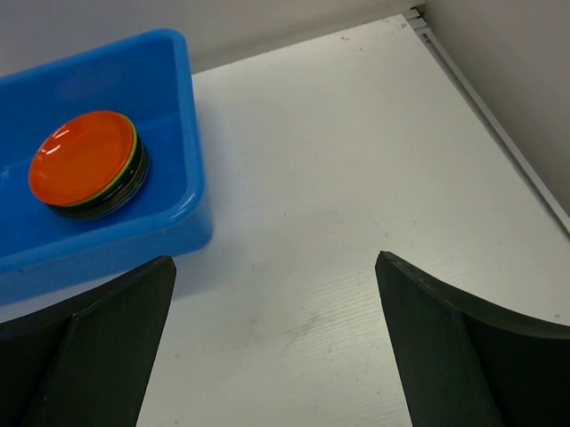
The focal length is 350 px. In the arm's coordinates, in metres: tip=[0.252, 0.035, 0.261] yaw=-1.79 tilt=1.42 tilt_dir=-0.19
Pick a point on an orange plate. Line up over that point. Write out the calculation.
Orange plate: pixel (84, 155)
Going straight down, the gripper lands at: (324, 358)
Gap right in the image ≈ -0.307 m
Gap up in the image ≈ 0.261 m
Image right, in the arm's axes = (cos(yaw), sin(yaw)) = (cos(-1.79), sin(-1.79)) = (-0.217, -0.976)
Image up, in the arm's axes = (-sin(yaw), cos(yaw)) = (0.976, -0.217)
Move = gap right × image right + gap up × image up = -0.307 × (-0.217, -0.976) + 0.261 × (0.976, -0.217) = (0.321, 0.243) m
Goal = tip + move = (0.252, 0.035) + (0.321, 0.243) = (0.573, 0.278) m
Length of the move = √(0.321² + 0.243²) = 0.403 m
Lined up already (within 0.02 m)? 0.403 ≥ 0.02, so no
